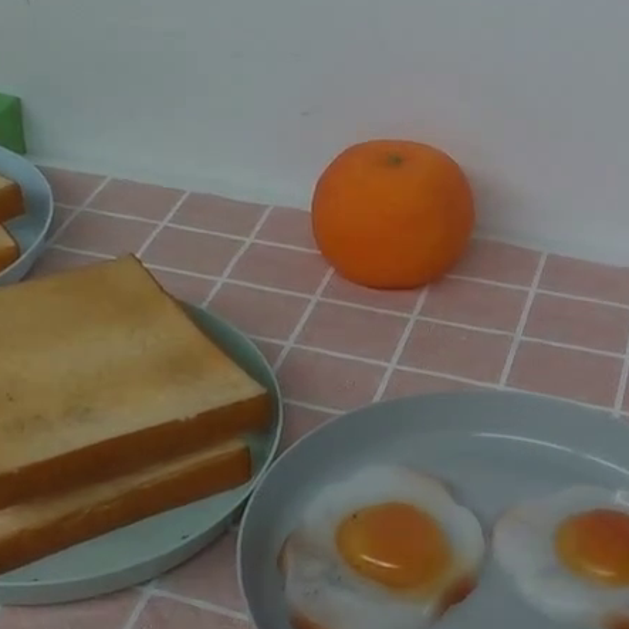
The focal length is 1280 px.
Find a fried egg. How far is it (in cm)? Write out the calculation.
Location: (385, 547)
Opposite edges: (284, 576), (481, 527)
Size in the image = √((481 − 284)² + (576 − 527)²) = 203 px
Real size ≈ 7.7 cm
Distance from the camera = focal length × real size ÷ size in the image = 1280 × 7.7 ÷ 203 = 48.6 cm
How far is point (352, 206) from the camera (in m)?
0.60
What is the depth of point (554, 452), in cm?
50.8
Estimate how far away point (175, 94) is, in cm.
68.3
